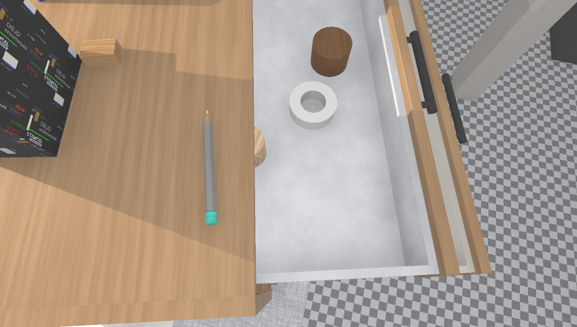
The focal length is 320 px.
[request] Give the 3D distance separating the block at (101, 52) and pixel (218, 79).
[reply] 11.8 centimeters
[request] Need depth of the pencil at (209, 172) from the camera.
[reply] 27.6 centimeters
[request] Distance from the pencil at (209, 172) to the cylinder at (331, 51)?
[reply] 22.7 centimeters
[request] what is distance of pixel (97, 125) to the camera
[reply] 30.1 centimeters
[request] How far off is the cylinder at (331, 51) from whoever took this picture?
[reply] 39.6 centimeters
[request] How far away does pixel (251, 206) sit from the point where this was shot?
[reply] 27.4 centimeters
